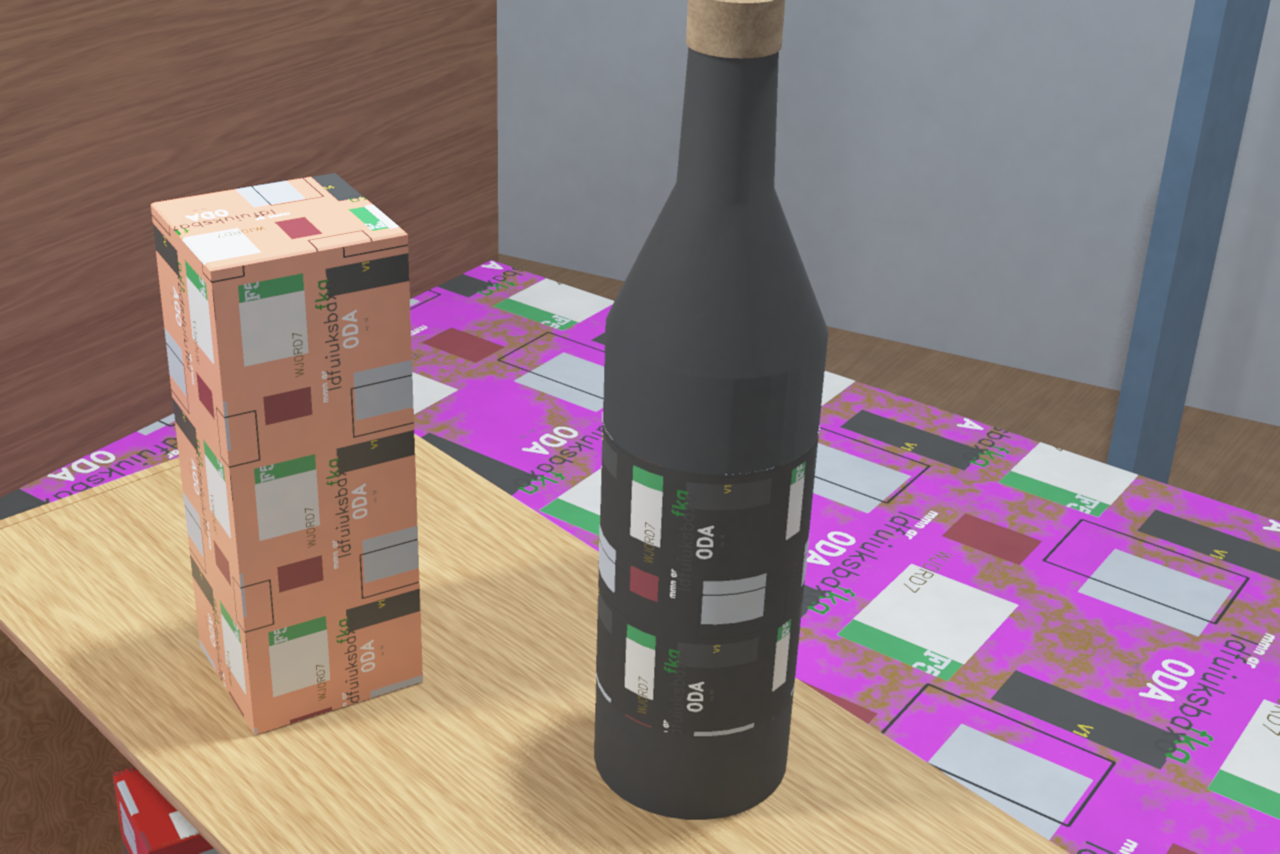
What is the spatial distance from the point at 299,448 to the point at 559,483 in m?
0.79

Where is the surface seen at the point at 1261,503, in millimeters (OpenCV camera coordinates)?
(1127, 139, 3119)

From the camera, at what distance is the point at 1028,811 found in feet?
3.55

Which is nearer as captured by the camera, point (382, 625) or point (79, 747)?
point (382, 625)

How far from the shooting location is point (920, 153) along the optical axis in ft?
11.32

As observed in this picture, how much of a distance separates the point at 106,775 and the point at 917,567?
65.3cm

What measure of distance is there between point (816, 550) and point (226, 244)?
31.79 inches

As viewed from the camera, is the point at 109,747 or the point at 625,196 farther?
the point at 625,196

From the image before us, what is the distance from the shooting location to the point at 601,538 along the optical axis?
618mm

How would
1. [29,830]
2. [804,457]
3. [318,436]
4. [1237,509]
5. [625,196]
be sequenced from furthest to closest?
[625,196] > [1237,509] > [29,830] > [318,436] > [804,457]

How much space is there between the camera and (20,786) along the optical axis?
86.4cm

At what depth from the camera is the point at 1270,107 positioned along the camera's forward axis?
3.13 m

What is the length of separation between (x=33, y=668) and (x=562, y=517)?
577mm

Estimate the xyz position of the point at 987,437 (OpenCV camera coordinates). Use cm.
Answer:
(30.4, 0.9, 150.5)

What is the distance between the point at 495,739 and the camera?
679mm

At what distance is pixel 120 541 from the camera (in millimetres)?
794

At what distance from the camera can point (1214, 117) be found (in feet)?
8.61

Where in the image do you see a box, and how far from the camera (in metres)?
(295, 441), 0.626 metres
